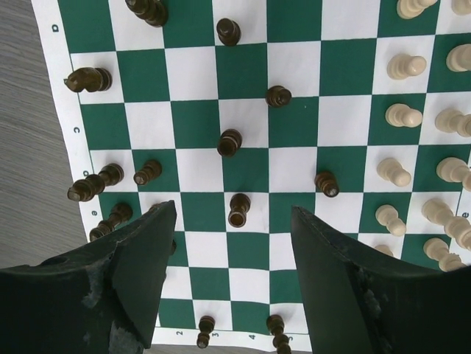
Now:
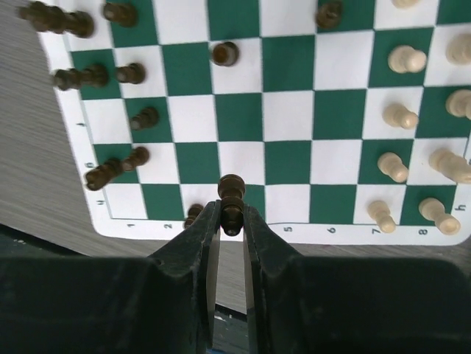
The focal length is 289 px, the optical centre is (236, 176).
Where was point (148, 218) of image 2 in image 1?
[161, 326]
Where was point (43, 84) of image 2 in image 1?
[71, 214]
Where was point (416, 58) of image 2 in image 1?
[398, 228]
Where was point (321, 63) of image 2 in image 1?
[320, 213]
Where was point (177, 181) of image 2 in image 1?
[190, 297]
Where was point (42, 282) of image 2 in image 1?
on the gripper
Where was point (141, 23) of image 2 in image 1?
[165, 174]
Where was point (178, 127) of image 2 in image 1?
[193, 255]
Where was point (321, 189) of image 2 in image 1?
hidden
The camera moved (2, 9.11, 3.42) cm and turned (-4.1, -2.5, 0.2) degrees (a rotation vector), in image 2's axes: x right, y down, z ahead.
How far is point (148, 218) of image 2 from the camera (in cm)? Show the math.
Same point in image 1: (161, 326)
Lens distortion: small
With the camera's turn undone = (161, 326) rotated by (4.1, 2.5, -0.2) degrees = (177, 300)
Parallax in y = 300 - 218 = 82 px
Pixels from centre = 300 - 176 = 124 px
Depth = (focal length * move down - pixels from centre * move ahead) / parallax = (289 * 9.11 - 124 * 3.42) / 82 = (2632.79 - 424.08) / 82 = 2208.71 / 82 = 26.9 cm
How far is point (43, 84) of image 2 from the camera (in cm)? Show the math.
Same point in image 1: (71, 214)
Lens distortion: small
With the camera's turn undone = (71, 214) rotated by (4.1, 2.5, -0.2) degrees = (88, 193)
Parallax in y = 193 - 84 = 109 px
Pixels from centre = 193 - 176 = 17 px
Depth = (focal length * move down - pixels from centre * move ahead) / parallax = (289 * 9.11 - 17 * 3.42) / 109 = (2632.79 - 58.14) / 109 = 2574.65 / 109 = 23.6 cm
